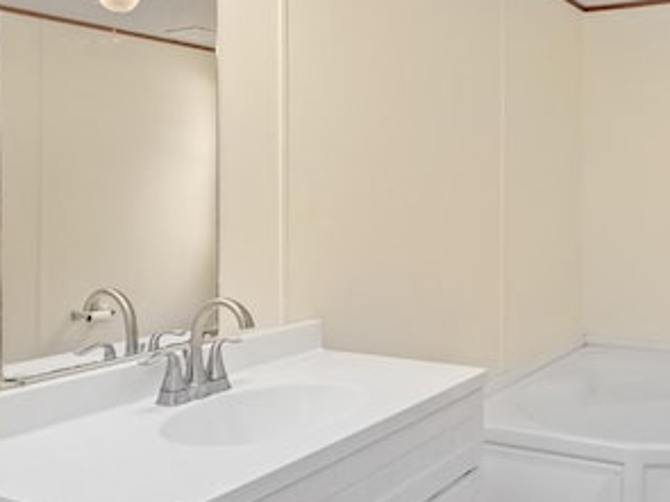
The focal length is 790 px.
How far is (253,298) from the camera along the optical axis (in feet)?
6.54

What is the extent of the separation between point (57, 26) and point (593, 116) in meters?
2.85

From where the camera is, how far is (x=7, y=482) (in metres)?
1.22

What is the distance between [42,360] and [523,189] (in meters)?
2.20

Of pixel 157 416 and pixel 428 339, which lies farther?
pixel 428 339

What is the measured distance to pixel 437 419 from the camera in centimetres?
162

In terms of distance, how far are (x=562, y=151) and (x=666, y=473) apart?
1.72 m

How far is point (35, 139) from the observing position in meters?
1.54

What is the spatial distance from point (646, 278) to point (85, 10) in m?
2.90

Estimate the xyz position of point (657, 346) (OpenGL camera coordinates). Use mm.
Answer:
(1539, -456, -3625)

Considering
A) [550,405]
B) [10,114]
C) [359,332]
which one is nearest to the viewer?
[10,114]

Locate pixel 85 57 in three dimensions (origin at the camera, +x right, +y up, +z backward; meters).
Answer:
(-0.49, 0.38, -1.63)

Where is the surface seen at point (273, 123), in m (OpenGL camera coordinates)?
(-0.15, 0.32, -2.04)

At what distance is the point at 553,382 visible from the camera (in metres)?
3.27

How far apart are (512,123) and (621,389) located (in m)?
1.28

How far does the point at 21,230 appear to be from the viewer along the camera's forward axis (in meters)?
1.52

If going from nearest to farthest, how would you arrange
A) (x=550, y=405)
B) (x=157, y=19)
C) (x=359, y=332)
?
(x=157, y=19)
(x=359, y=332)
(x=550, y=405)

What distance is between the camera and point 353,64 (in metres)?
2.30

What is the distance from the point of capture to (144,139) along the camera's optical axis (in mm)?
1753

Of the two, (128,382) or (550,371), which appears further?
(550,371)

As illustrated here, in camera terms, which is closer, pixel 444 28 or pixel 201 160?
pixel 201 160

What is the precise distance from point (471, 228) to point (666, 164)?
1.30 m

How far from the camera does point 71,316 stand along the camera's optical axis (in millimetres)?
1620
